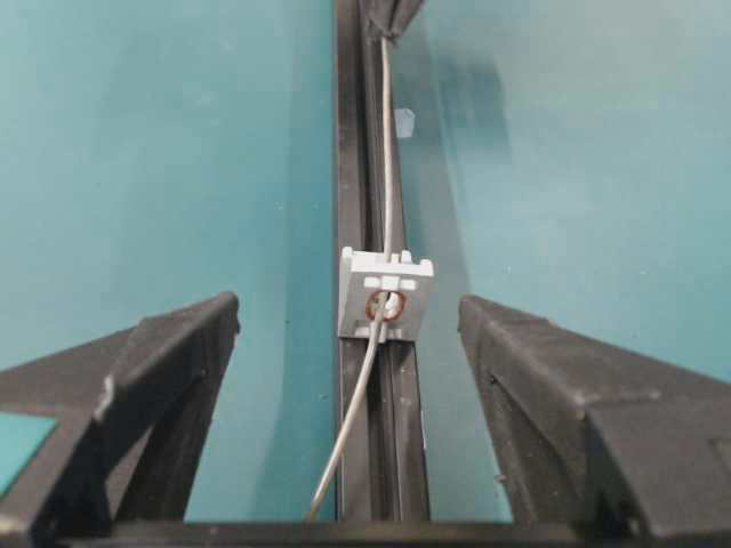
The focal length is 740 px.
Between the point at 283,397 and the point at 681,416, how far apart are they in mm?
146

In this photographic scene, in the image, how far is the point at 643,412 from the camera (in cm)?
8.8

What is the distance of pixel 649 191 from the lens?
0.300 meters

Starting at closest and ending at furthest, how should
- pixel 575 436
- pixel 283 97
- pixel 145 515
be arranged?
pixel 575 436 → pixel 145 515 → pixel 283 97

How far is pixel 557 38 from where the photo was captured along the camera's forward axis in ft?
1.203

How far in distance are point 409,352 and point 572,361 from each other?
0.276 feet

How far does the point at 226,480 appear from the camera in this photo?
20.0 centimetres

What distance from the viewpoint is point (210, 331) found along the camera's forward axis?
13.3 centimetres

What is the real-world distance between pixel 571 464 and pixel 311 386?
0.133m

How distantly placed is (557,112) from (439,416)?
0.553 ft

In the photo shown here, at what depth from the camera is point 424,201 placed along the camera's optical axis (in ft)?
0.919

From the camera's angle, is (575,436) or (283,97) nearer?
(575,436)

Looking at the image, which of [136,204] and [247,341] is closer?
[247,341]

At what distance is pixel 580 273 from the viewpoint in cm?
26.6

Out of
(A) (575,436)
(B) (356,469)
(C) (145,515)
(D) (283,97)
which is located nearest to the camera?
(A) (575,436)

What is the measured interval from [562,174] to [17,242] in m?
0.204

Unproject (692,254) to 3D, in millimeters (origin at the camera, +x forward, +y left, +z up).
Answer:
(280, -125, 12)

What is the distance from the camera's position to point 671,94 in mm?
348

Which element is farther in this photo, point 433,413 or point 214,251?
point 214,251

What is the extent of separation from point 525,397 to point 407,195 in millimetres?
175

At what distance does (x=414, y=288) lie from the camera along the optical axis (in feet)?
0.568

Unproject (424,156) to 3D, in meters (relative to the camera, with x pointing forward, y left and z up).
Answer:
(0.296, -0.025, 0.051)

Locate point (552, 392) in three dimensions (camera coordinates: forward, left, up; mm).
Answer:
(102, -26, -15)
